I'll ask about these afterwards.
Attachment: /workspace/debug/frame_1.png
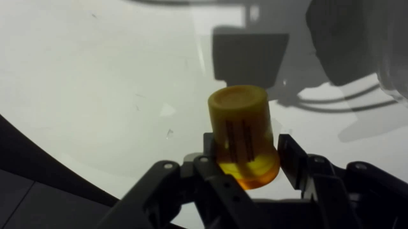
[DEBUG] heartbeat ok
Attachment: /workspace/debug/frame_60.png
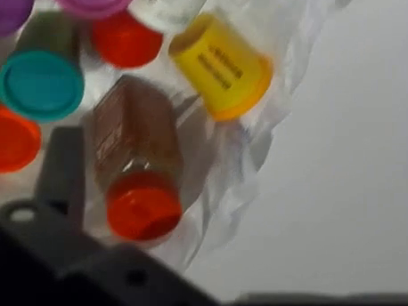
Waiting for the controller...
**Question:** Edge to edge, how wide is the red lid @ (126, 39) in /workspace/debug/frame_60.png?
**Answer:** About 1.7 in across.

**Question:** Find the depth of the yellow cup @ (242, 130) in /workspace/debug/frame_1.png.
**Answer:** 5.5 in from the camera.

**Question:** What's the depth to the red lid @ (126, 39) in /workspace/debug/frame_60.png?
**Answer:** It's roughly 15.5 in from the lens.

